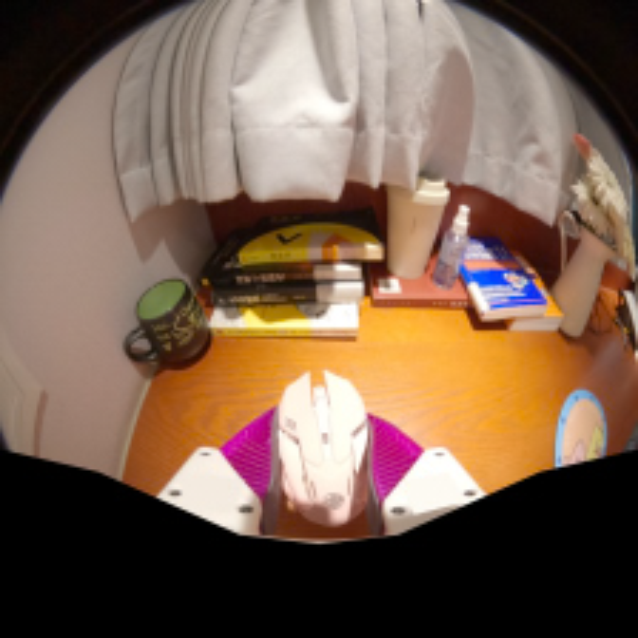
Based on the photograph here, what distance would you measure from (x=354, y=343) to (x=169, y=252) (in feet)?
1.058

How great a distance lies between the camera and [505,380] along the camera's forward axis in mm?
261

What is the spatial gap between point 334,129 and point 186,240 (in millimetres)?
337

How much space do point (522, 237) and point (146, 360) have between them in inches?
29.51

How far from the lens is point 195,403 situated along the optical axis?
0.907 ft

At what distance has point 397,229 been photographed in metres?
0.329

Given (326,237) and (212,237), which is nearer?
(326,237)

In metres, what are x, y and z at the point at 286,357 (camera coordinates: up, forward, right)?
(-0.051, 0.321, -0.043)

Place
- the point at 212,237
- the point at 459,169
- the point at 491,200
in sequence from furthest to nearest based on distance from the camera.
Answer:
the point at 212,237 > the point at 491,200 > the point at 459,169

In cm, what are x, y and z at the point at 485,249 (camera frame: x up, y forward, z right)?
(13.4, 39.1, 32.2)

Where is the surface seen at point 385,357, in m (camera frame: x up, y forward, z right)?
(-0.050, 0.309, 0.085)

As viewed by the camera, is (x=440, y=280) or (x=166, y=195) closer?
(x=166, y=195)

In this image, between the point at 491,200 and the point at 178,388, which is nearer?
the point at 178,388

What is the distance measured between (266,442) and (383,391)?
0.195m

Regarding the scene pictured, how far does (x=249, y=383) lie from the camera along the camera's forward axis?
0.295m

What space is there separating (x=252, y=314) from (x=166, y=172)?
243mm

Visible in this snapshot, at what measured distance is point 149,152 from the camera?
21.2cm

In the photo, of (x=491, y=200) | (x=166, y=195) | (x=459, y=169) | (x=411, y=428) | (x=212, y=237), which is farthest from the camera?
(x=212, y=237)

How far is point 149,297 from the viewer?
274 millimetres

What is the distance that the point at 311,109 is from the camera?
0.149 metres

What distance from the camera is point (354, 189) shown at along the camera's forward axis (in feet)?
1.302

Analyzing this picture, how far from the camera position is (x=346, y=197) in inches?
16.09

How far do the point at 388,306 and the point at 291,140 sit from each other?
0.894 ft
